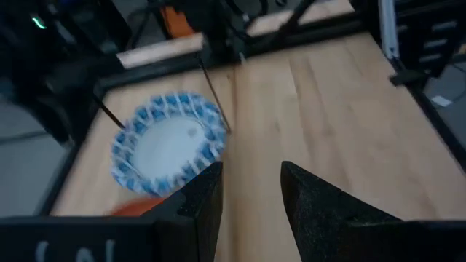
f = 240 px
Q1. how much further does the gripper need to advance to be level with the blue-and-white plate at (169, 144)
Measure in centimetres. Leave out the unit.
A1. 28.6

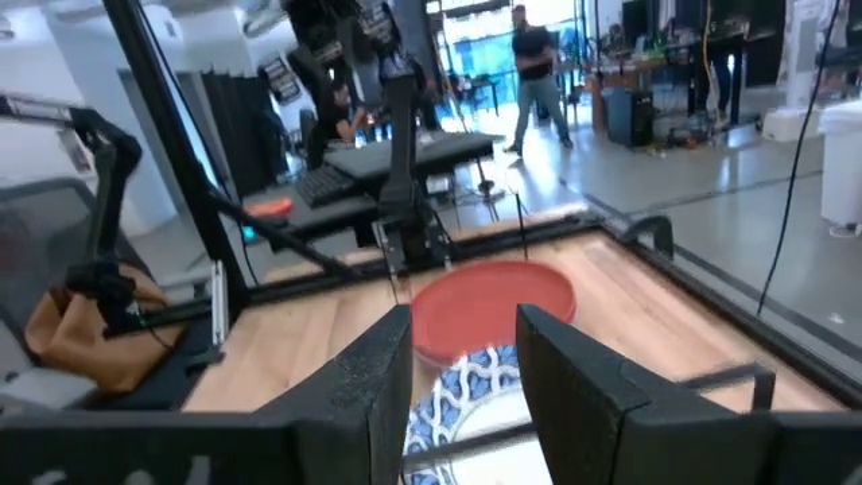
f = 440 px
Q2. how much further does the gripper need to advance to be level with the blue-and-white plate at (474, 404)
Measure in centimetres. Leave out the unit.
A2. 21.4

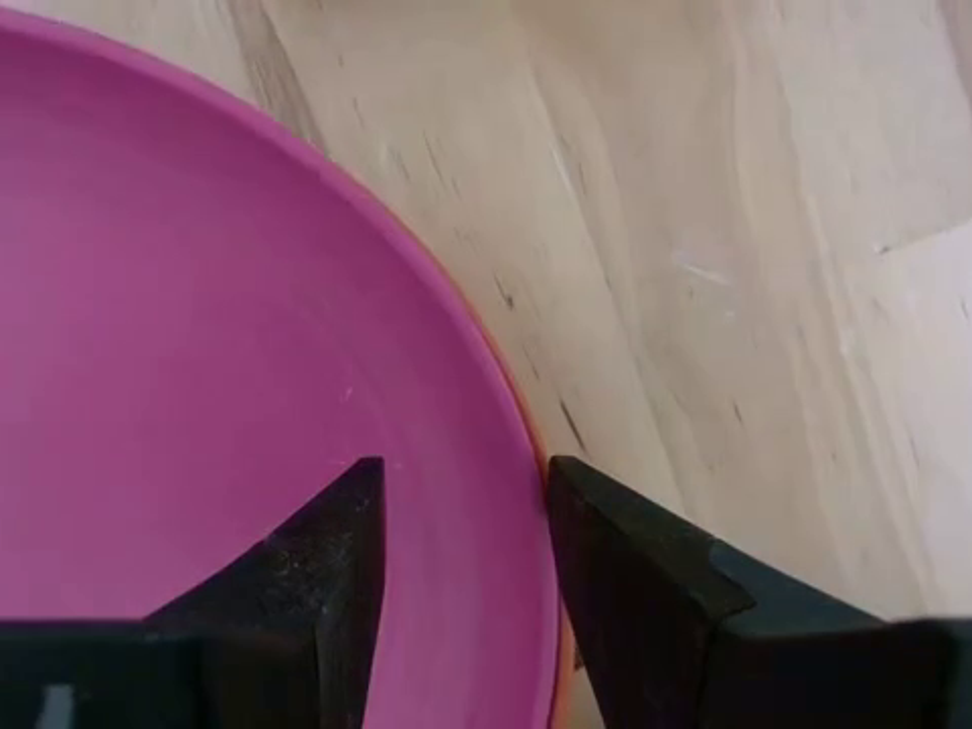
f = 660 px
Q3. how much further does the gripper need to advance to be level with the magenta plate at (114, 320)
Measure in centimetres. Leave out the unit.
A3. 3.2

